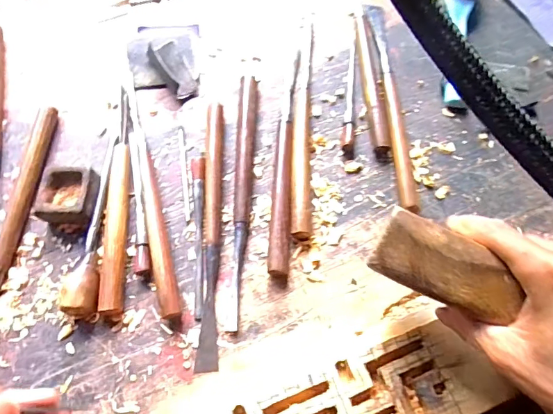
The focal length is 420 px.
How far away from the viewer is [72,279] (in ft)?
1.127

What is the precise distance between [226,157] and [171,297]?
0.478 ft

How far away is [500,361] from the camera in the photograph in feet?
0.787

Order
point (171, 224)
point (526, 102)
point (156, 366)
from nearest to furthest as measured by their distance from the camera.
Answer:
point (156, 366), point (171, 224), point (526, 102)

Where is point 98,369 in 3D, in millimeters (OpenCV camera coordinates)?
(-144, 131, 339)

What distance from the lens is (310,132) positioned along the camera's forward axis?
42.8 centimetres

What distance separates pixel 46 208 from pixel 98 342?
124mm

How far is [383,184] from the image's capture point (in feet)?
1.318

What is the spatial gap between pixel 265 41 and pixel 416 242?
316mm

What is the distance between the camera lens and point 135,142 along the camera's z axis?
0.416 metres

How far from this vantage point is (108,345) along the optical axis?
13.65 inches

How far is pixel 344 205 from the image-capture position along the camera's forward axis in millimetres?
395

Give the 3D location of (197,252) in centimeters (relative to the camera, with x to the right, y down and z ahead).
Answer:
(-7.1, 4.1, 37.6)

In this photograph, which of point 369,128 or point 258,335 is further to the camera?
point 369,128

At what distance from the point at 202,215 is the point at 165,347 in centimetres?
11.8

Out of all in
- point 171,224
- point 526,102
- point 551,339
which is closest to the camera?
point 551,339

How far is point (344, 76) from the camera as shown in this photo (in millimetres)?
452

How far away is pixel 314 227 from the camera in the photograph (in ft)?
1.262

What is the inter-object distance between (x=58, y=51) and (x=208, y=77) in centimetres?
17.4

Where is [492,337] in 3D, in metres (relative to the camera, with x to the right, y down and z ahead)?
(0.129, 0.078, 0.250)

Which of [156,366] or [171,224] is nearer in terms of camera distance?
[156,366]

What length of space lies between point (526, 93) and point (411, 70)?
12.1 cm

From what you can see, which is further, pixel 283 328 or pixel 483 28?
pixel 483 28
